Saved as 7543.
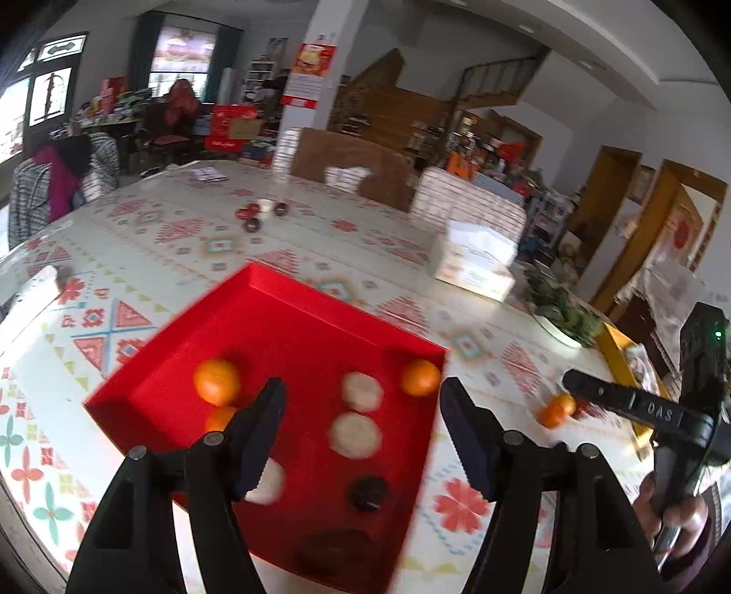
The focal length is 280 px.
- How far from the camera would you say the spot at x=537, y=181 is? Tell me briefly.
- Estimated at 358.9 cm.
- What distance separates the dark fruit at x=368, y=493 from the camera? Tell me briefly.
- 15.6 cm.
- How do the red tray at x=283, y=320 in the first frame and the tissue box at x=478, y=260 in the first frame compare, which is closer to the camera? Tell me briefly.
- The red tray, it seems.
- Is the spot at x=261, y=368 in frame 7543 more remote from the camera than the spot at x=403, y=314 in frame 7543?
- no
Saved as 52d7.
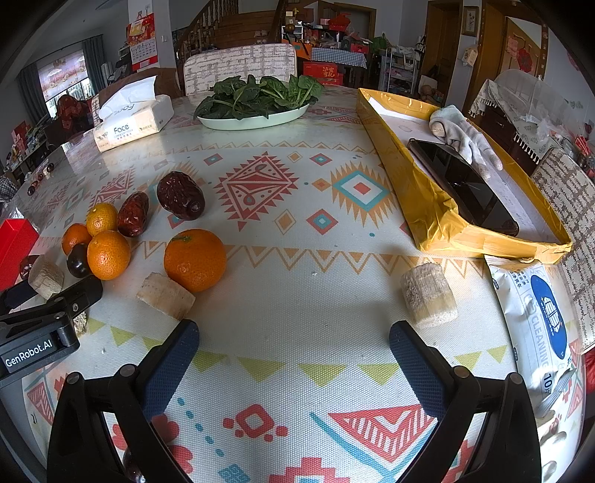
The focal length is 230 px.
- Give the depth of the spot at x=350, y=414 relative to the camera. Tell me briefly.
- The spot at x=350, y=414 sits about 8.8 cm away.
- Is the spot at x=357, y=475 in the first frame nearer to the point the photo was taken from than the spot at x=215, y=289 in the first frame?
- yes
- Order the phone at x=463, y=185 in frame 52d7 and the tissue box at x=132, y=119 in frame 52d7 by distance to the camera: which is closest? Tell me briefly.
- The phone is in front.
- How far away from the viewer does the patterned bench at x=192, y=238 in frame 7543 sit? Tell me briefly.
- It's 35.3 cm away.
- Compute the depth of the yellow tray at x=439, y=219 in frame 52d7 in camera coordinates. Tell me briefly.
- Roughly 11.6 cm.
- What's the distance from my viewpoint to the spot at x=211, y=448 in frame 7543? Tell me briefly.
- It's about 7.1 cm away.
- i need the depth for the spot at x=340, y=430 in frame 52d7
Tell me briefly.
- I'd say 8.3 cm.
